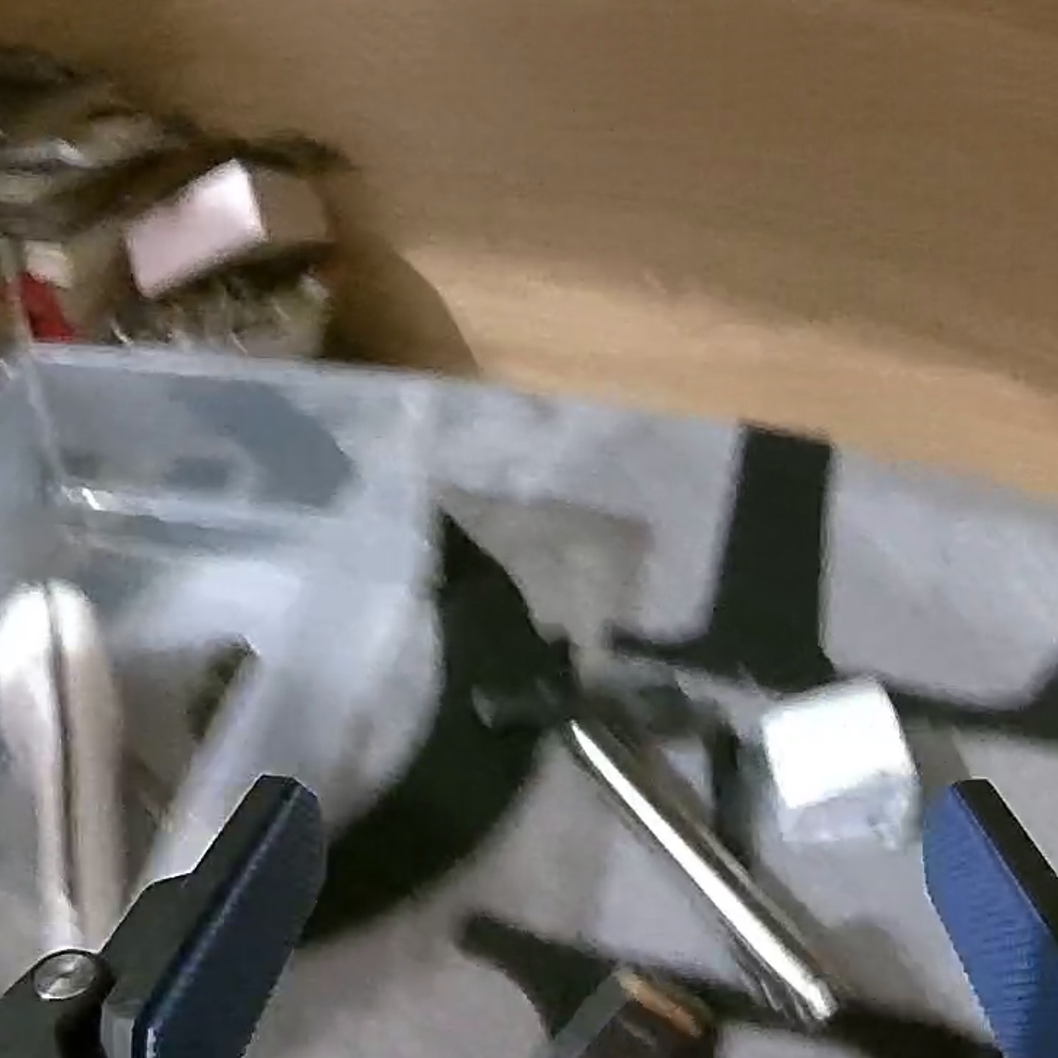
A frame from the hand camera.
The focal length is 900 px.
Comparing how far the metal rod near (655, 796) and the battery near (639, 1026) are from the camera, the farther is the metal rod.
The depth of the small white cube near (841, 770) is 22.5 cm.
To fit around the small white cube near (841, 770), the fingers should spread 3.9 cm.
